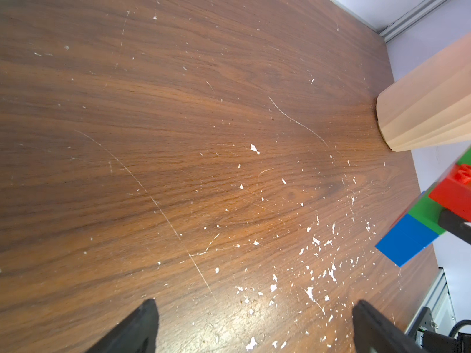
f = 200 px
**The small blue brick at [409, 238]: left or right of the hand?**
right

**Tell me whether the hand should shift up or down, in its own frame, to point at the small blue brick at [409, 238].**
down

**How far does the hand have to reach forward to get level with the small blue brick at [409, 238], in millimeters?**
102 mm

